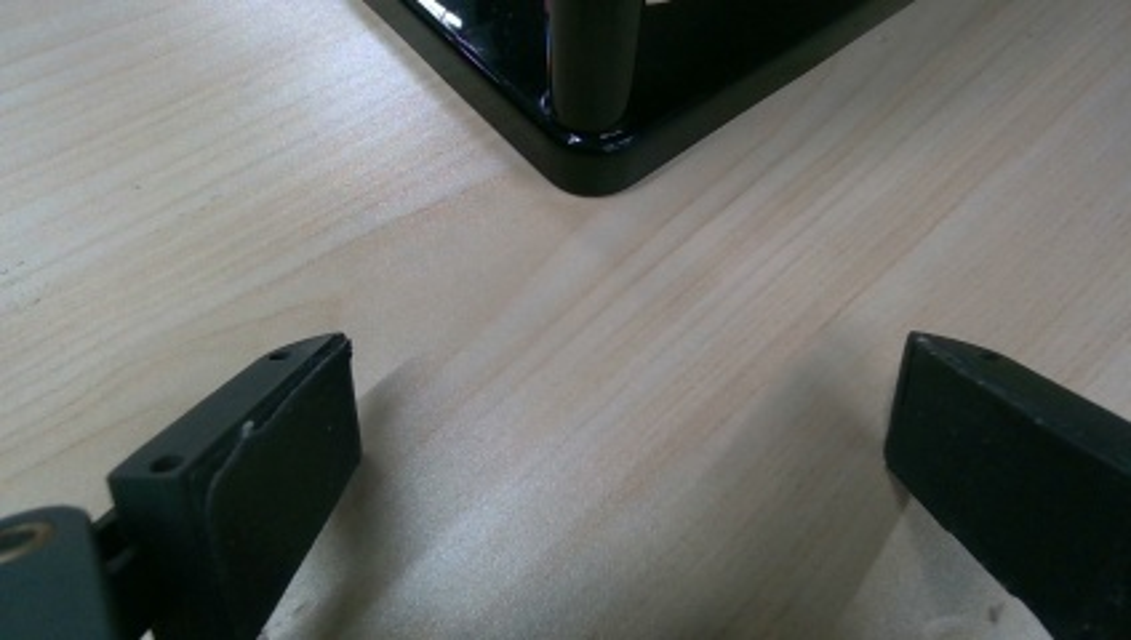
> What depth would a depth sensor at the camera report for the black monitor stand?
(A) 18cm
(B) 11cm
B
